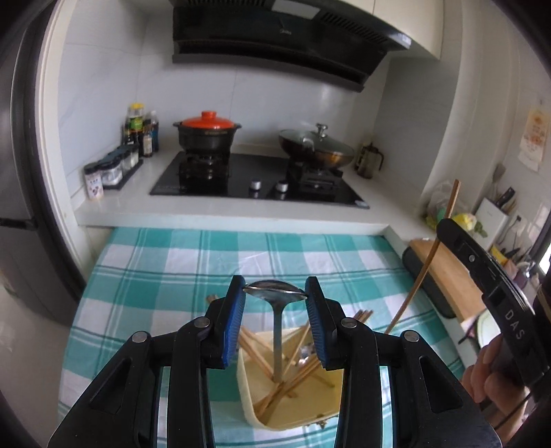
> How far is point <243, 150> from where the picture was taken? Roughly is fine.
The camera is 1002 mm from point <243, 150>.
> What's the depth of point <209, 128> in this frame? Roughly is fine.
615 mm from the camera.
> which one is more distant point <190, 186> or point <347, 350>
Point <190, 186> is the farther one.
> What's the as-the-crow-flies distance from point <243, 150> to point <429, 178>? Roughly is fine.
Roughly 877 mm.
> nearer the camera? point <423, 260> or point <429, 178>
point <423, 260>
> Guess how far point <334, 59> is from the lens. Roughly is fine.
Roughly 679 mm.
